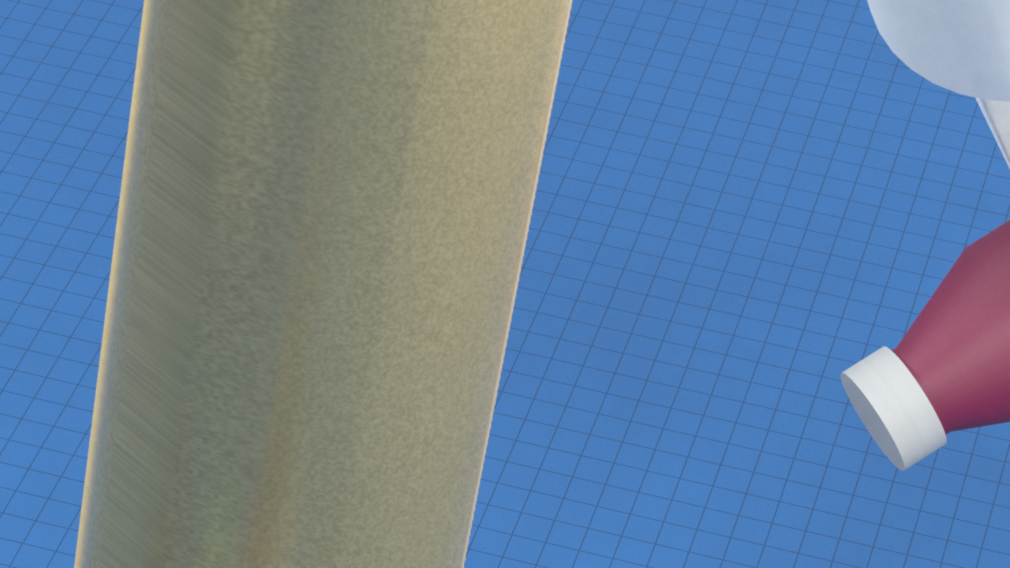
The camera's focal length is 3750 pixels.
what depth is the surface at (71, 473) at -> roughly 129.3 cm
Please report the distance between the lens and the surface at (200, 261). -> roughly 64.3 cm
From this vantage point, how far off is the surface at (106, 398)? -> roughly 68.2 cm
which is nearer, the surface at (359, 158) or the surface at (91, 389) -> the surface at (359, 158)
